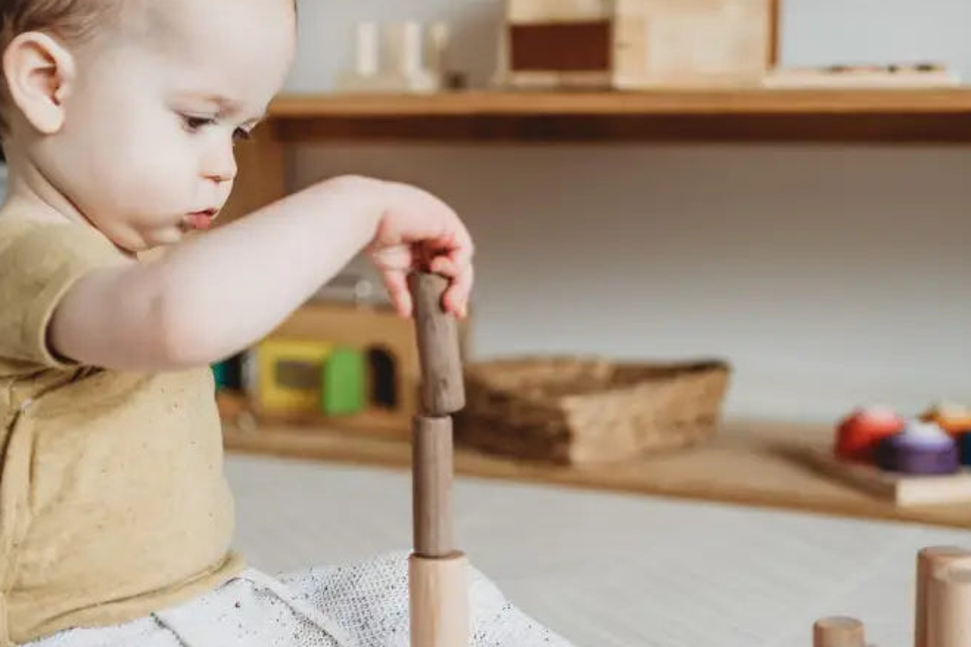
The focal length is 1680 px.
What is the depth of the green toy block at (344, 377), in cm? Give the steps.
Edge pixels: (344, 346), (344, 416)
True size ~ 7.8 cm
Apparent size = 416 - 346 = 70 px
Distance from the camera = focal length * true size / apparent size = 1680 * 7.8 / 70 = 187.2 cm
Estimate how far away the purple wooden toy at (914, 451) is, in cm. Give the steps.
Edge pixels: (878, 450), (959, 450)
True size ~ 7.4 cm
Apparent size = 959 - 878 = 81 px
Distance from the camera = focal length * true size / apparent size = 1680 * 7.4 / 81 = 153.5 cm
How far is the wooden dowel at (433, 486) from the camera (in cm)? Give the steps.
Edge pixels: (432, 416), (434, 558)
True size ~ 6.8 cm
Apparent size = sqrt((434 - 432)**2 + (558 - 416)**2) = 142 px
Distance from the camera = focal length * true size / apparent size = 1680 * 6.8 / 142 = 80.5 cm
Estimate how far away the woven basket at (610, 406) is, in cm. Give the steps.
Edge pixels: (461, 413), (721, 411)
True size ~ 26.5 cm
Apparent size = sqrt((721 - 461)**2 + (413 - 411)**2) = 260 px
Distance from the camera = focal length * true size / apparent size = 1680 * 26.5 / 260 = 171.2 cm
